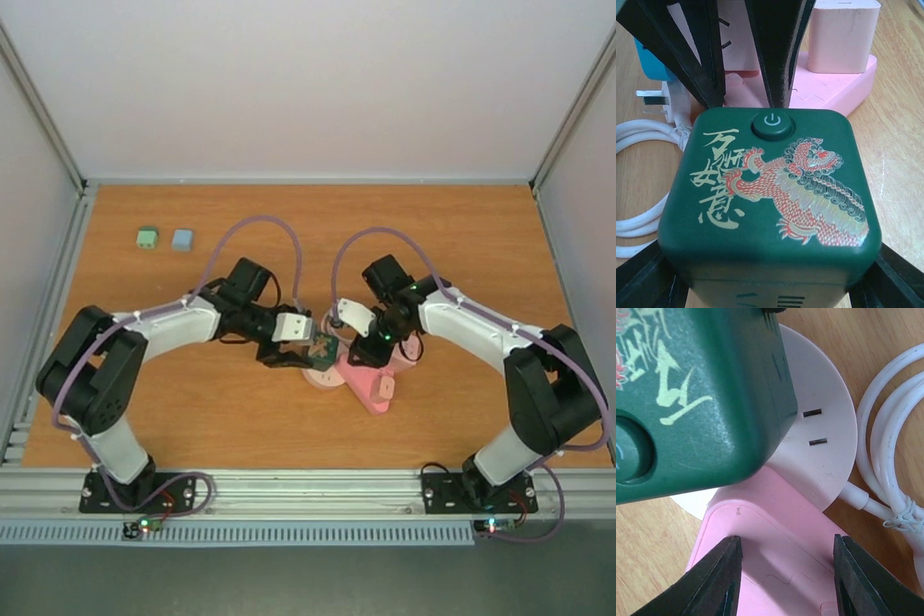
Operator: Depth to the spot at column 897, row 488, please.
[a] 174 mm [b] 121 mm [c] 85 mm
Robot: b
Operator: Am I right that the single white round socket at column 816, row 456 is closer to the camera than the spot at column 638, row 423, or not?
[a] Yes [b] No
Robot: b
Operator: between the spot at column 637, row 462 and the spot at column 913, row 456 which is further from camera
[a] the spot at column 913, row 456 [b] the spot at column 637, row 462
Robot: a
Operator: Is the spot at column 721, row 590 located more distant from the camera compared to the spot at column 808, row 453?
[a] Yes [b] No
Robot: b
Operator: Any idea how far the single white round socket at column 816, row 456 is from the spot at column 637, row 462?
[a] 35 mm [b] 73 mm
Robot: b
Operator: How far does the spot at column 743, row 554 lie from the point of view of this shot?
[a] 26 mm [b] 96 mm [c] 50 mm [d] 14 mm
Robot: b
